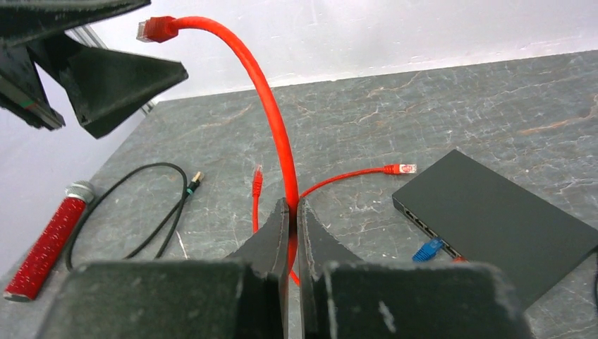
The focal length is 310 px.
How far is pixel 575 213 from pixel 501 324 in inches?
14.75

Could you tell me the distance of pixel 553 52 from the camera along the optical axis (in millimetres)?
463

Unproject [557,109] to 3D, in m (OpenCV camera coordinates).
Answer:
(0.335, -0.079, 0.389)

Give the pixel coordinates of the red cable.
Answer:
[272, 120]

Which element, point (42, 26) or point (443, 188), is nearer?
point (42, 26)

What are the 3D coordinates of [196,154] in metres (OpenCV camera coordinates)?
(-0.201, -0.033, 0.604)

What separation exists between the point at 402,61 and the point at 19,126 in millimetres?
782

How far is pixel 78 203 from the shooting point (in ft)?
1.898

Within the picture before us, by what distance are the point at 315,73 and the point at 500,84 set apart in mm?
330

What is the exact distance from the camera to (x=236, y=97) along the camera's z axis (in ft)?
2.317

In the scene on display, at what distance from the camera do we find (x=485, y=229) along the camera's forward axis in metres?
0.297

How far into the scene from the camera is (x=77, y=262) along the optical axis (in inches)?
20.06

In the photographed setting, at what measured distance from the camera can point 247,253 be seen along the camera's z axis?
0.082 metres

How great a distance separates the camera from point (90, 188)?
1.983 ft

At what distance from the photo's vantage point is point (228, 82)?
2.385 feet

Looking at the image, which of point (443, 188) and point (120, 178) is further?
point (120, 178)

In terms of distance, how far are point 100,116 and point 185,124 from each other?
1.706 ft

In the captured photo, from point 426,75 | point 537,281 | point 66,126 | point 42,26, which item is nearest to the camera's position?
point 42,26
